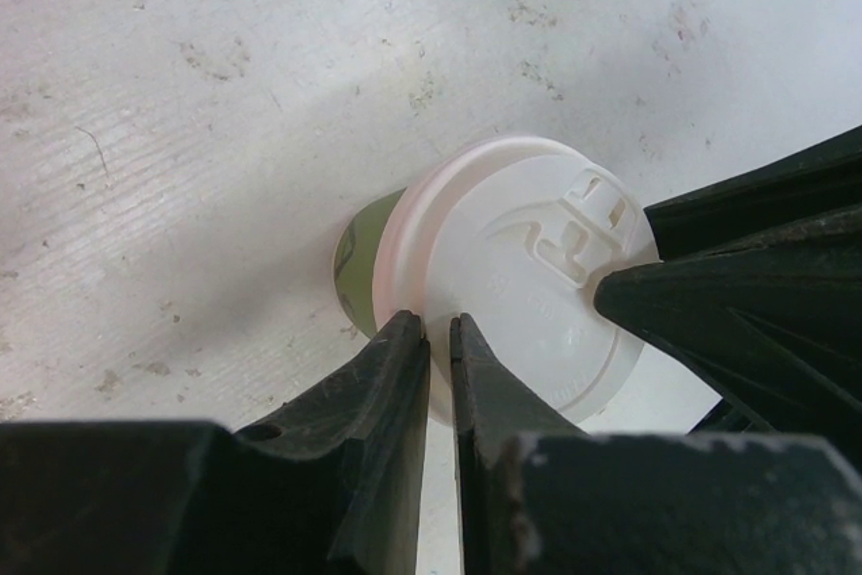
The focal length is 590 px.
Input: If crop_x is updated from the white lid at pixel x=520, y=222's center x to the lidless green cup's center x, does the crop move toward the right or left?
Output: left
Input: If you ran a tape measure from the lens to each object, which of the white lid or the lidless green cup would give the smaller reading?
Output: the white lid
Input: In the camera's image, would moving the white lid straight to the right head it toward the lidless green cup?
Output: no
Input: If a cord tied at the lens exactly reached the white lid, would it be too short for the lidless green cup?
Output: yes
